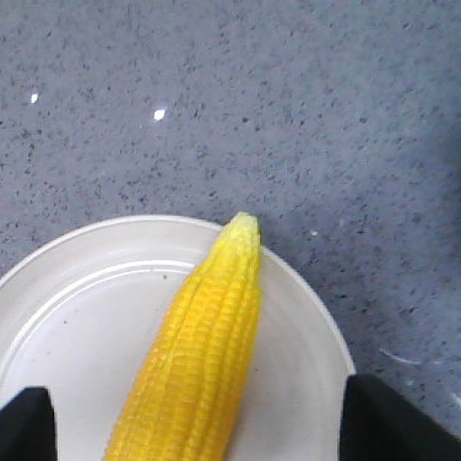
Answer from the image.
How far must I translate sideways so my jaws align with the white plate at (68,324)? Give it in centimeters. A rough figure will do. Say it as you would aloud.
Left six centimetres

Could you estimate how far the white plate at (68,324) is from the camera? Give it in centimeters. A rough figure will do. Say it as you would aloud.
Thirty centimetres

